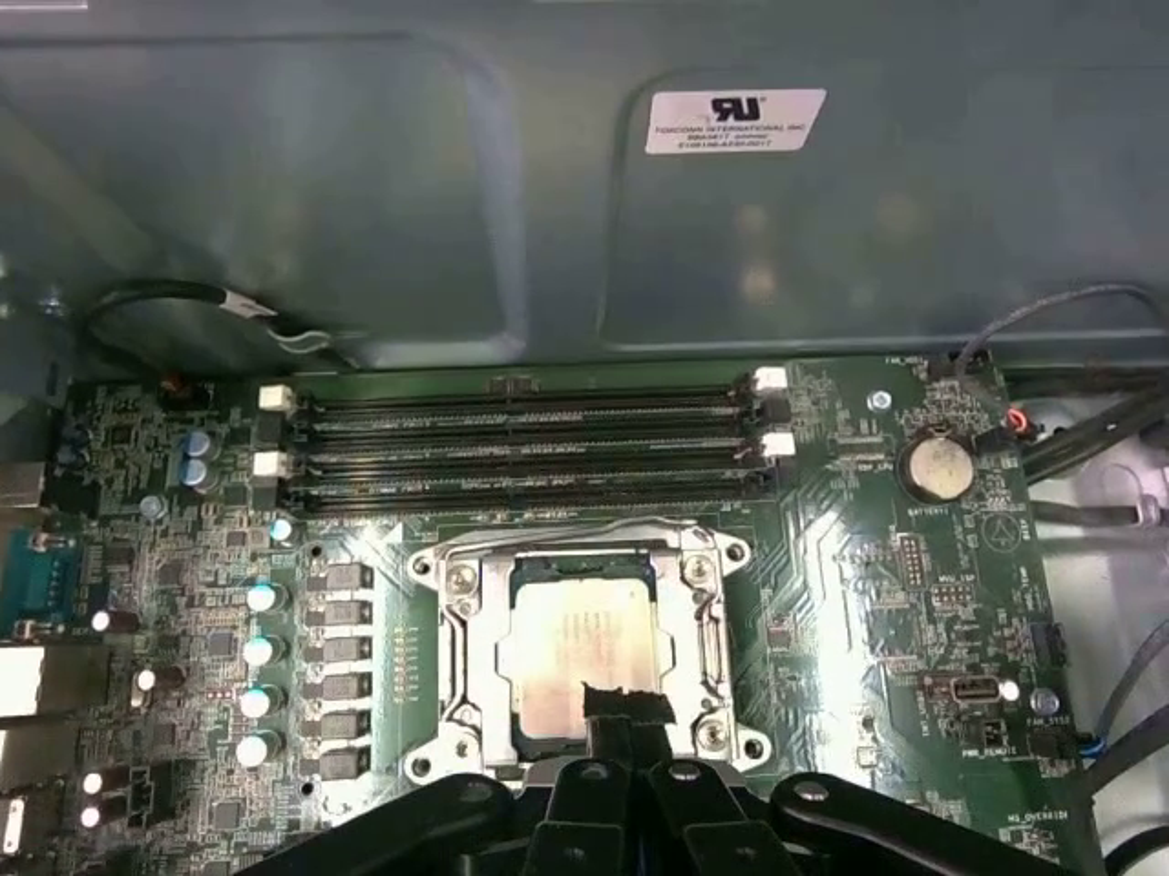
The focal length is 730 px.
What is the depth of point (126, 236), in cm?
16.0
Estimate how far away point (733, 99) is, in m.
0.126
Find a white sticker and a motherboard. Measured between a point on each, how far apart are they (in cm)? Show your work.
White sticker: pixel (749, 119), depth ≈ 13.1 cm
Motherboard: pixel (242, 546), depth ≈ 21.9 cm
Gap in the image plane ≈ 16.1 cm
Depth gap = 21.9 - 13.1 = 8.8 cm
Distance = √(gap in the image plane² + depth gap²) = √(16.1² + 8.8²) = 18.3 cm
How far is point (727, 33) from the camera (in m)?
0.111
